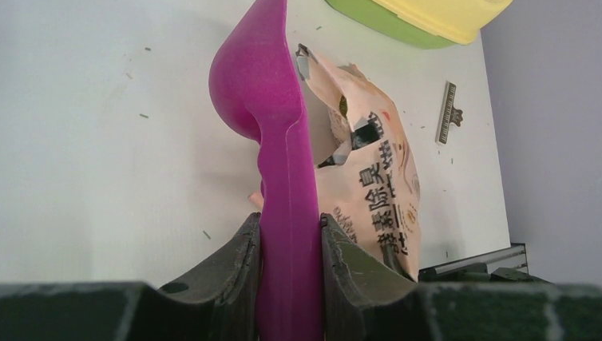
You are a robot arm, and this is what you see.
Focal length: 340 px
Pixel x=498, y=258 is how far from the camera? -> roughly 73.1 centimetres
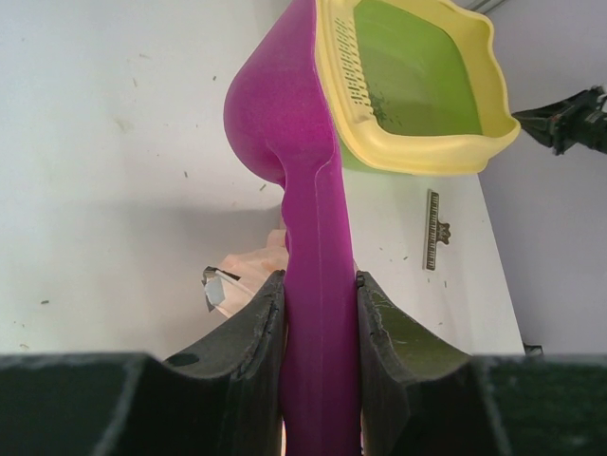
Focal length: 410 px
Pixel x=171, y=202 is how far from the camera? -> roughly 43.8 centimetres
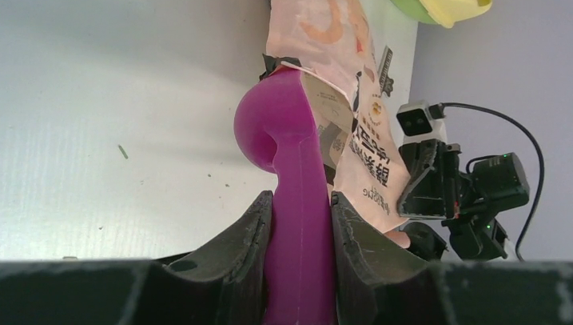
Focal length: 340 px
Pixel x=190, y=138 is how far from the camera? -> roughly 30.0 centimetres
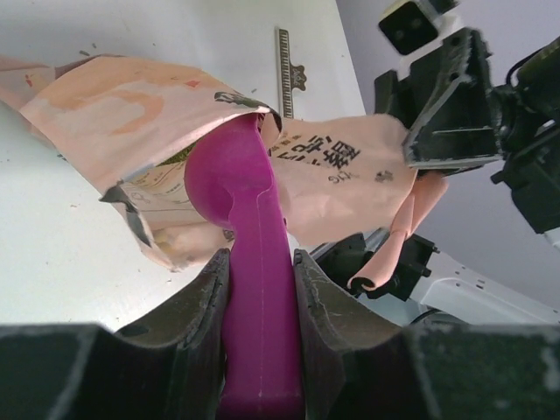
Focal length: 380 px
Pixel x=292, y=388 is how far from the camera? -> roughly 9.0 centimetres
